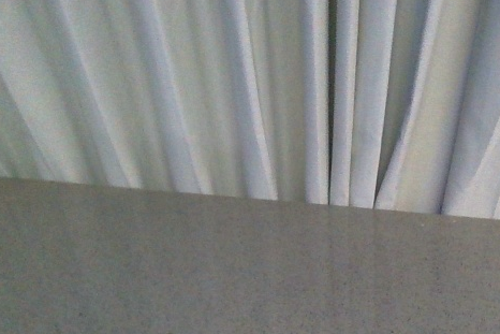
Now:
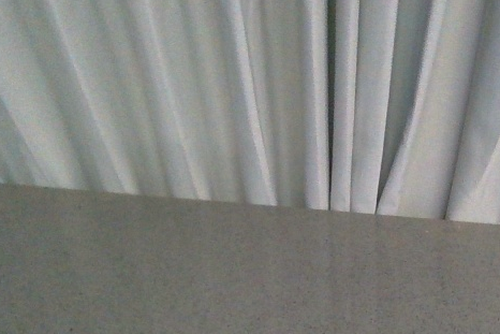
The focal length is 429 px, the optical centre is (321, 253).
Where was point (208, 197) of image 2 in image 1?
[211, 191]
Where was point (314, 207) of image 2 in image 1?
[314, 202]
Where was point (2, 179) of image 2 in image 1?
[8, 173]
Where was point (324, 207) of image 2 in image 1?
[324, 202]
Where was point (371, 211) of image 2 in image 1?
[369, 205]
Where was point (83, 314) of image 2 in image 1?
[91, 300]
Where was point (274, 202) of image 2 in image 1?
[275, 197]
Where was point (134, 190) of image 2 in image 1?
[138, 184]
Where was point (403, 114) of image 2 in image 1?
[401, 111]
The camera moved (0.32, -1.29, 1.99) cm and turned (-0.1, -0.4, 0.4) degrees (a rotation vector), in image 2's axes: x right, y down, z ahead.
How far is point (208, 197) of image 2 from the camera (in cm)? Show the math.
Same point in image 1: (211, 191)
Lens distortion: small
Without the rotation = (211, 191) rotated by (0.1, 0.4, -0.4) degrees = (214, 191)
Disparity in x = 214 - 208 = 6 px, too small to triangulate
Depth ~ 74.3 cm
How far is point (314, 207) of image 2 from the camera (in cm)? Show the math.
Same point in image 1: (314, 202)
Lens distortion: small
Without the rotation = (314, 202) rotated by (0.1, 0.4, -0.4) degrees = (317, 201)
Disparity in y = 201 - 207 = -6 px, too small to triangulate
Depth ~ 68.4 cm
